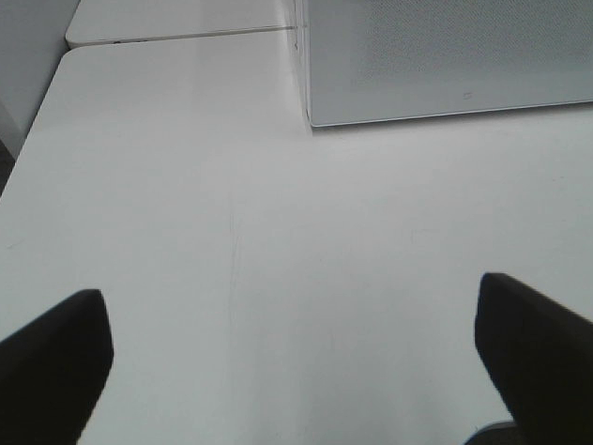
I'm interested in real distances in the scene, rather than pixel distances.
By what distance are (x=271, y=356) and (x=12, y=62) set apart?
474mm

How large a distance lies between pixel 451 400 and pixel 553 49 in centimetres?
36.0

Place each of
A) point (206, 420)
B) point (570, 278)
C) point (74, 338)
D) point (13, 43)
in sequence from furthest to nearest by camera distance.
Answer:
point (13, 43) → point (570, 278) → point (206, 420) → point (74, 338)

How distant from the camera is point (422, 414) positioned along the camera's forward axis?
0.349m

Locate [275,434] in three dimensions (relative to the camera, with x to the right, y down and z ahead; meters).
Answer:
(-0.015, 0.153, 0.346)

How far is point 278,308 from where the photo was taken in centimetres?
40.7

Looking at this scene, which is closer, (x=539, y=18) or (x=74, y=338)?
(x=74, y=338)

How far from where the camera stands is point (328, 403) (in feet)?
1.170

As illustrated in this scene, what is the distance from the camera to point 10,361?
85 millimetres

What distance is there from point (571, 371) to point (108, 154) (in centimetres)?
53.9

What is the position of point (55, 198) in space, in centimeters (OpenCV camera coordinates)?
(-25.9, -2.6, 50.2)

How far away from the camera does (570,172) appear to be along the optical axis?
1.572ft

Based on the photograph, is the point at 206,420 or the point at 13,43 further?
the point at 13,43

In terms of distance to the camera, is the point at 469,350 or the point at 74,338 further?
the point at 469,350

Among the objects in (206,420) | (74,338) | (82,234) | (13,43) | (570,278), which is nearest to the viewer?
(74,338)

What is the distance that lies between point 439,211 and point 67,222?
14.91 inches

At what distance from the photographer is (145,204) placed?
1.607ft

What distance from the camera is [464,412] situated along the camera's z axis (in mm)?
348

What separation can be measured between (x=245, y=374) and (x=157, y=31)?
55.5 centimetres

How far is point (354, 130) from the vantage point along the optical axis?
538 mm

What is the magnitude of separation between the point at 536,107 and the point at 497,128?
0.061 m

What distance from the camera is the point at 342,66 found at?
0.457 metres

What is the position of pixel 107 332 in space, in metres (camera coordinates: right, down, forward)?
(-0.049, 0.028, 0.121)
